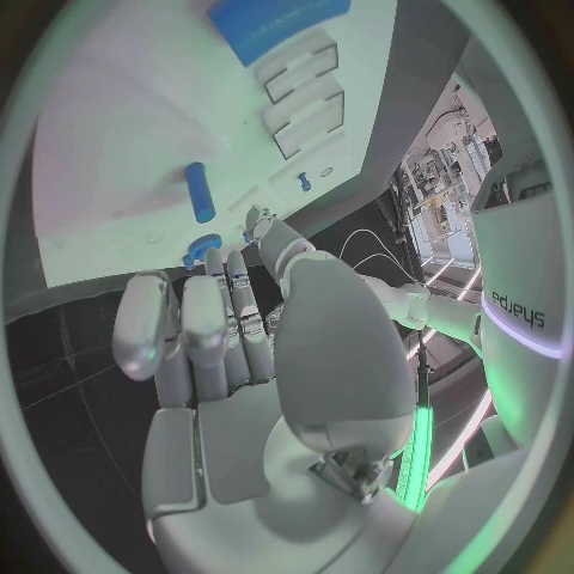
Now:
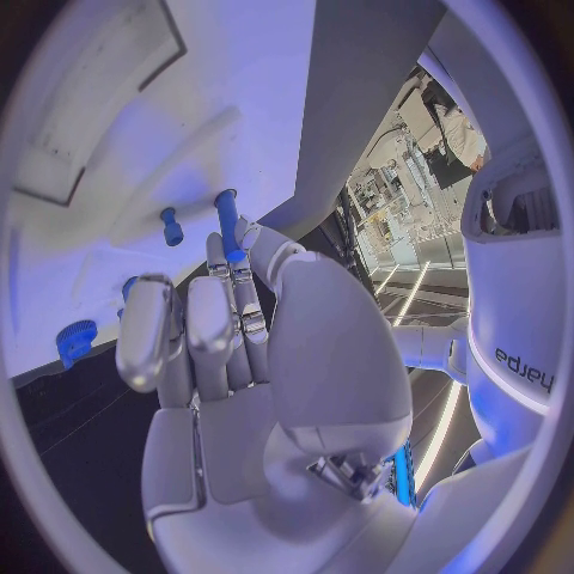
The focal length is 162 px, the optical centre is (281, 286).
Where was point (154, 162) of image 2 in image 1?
[305, 150]
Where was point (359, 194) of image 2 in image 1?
[417, 174]
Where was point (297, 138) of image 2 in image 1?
[365, 141]
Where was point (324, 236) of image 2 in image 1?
[379, 210]
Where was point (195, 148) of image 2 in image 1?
[321, 147]
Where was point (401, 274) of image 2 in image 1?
[454, 270]
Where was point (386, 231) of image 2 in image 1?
[443, 219]
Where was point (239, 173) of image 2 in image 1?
[333, 159]
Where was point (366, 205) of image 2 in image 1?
[424, 187]
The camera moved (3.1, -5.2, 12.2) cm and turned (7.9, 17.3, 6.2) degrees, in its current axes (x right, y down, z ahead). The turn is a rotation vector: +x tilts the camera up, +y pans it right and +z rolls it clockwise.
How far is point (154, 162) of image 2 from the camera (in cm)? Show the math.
Same point in image 1: (305, 150)
Lens distortion: too large to triangulate
Estimated depth: about 6.1 cm
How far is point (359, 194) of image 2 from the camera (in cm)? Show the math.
Same point in image 1: (417, 174)
Lens distortion: too large to triangulate
Estimated depth: about 306.4 cm
